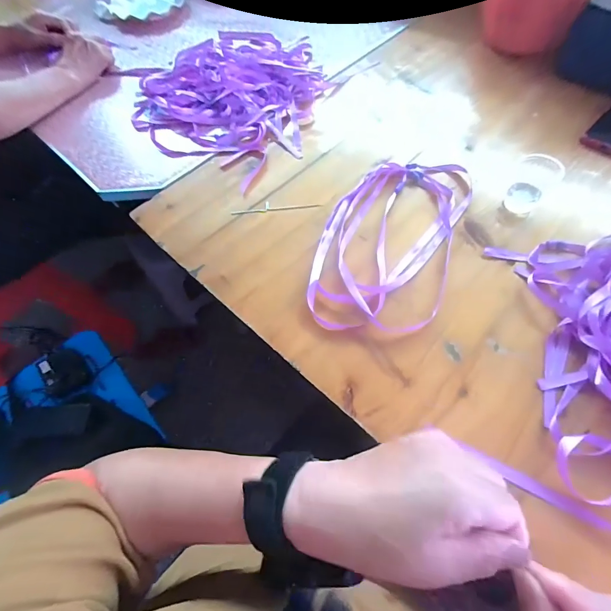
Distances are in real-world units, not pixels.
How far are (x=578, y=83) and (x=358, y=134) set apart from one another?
383 mm

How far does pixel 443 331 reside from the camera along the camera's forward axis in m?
0.354

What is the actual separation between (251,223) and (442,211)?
0.248 meters

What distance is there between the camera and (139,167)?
53.1 centimetres

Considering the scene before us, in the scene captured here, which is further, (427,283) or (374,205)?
(374,205)

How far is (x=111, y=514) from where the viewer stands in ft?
0.740

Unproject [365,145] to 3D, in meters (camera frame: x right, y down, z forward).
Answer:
(0.094, -0.249, 0.530)

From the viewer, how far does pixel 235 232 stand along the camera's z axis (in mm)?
448

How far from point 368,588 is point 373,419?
13.5cm

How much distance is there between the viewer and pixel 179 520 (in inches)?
9.26

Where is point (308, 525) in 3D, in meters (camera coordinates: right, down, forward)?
(0.002, 0.122, 0.189)

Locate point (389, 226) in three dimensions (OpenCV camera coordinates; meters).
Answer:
(0.106, -0.101, 0.430)

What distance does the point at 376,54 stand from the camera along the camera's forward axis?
0.665 m

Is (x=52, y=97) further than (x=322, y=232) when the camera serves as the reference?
Yes

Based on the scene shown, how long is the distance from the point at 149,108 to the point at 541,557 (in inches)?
30.88

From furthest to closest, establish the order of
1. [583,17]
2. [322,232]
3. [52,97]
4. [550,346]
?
[52,97] > [583,17] > [322,232] > [550,346]

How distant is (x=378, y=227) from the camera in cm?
42.7

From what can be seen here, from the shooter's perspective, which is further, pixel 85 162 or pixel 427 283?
pixel 85 162

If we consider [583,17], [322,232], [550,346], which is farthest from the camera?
[583,17]

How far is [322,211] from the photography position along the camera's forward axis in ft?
1.484

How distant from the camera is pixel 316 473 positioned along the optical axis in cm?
21.1

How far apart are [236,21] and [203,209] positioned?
590mm

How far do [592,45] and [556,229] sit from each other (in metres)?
0.374
